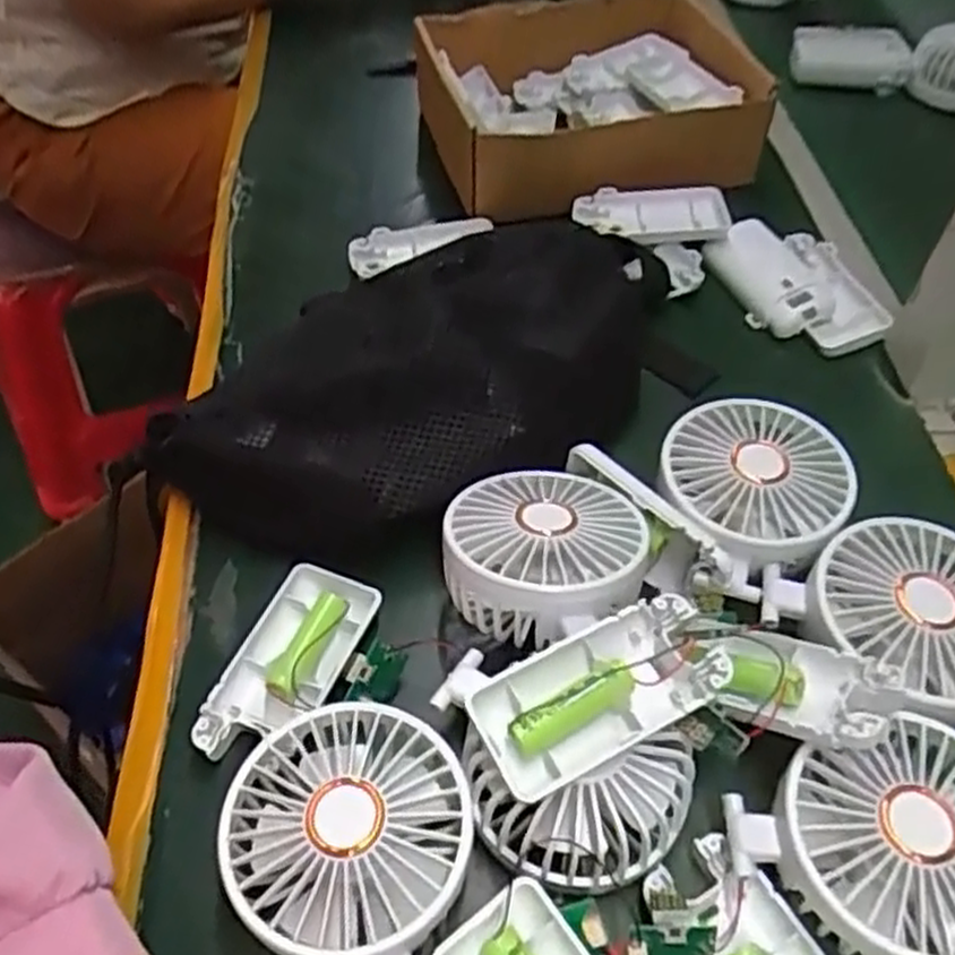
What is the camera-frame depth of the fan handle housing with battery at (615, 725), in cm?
32.8
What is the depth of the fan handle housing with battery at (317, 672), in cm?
38.2
